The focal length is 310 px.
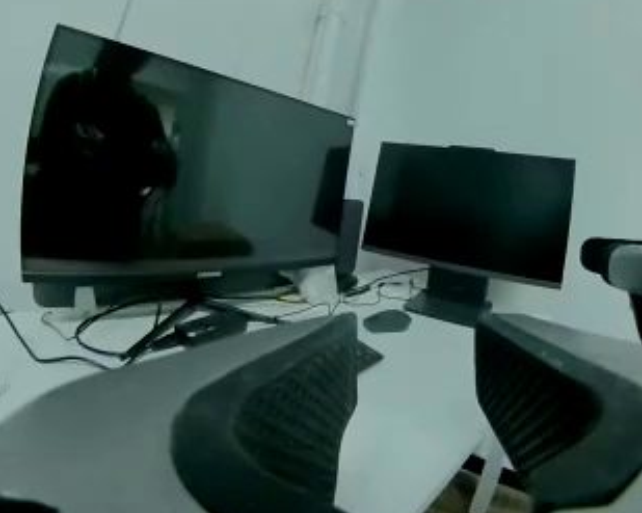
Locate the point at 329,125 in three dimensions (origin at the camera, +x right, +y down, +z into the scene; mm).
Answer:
(9, -291, 673)

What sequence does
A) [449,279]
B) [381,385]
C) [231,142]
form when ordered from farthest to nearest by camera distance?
[449,279] → [231,142] → [381,385]

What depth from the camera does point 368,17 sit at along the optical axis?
900 mm

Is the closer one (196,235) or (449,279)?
(196,235)

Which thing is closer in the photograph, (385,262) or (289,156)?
(289,156)

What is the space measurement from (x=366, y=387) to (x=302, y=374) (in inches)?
17.40

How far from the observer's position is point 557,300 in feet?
2.453

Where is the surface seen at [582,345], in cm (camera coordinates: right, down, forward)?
(7.0, 3.0, 7.1)

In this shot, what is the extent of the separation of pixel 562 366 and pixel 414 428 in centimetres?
40.5

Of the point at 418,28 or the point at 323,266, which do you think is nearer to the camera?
the point at 323,266

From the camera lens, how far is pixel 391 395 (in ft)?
1.587

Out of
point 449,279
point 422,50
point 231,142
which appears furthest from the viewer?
point 422,50

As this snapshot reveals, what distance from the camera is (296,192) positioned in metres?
0.673

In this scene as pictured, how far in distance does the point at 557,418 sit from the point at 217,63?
2.884 ft

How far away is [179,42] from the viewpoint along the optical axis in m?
0.627

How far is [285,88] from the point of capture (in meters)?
0.843

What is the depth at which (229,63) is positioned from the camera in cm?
71.9

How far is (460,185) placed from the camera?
0.727 meters

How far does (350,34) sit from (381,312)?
896 mm

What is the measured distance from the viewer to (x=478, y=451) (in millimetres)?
387

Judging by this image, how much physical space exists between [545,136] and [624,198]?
301 millimetres

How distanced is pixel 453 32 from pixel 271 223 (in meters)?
0.953

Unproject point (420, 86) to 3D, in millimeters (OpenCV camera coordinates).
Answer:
(346, -621, 989)
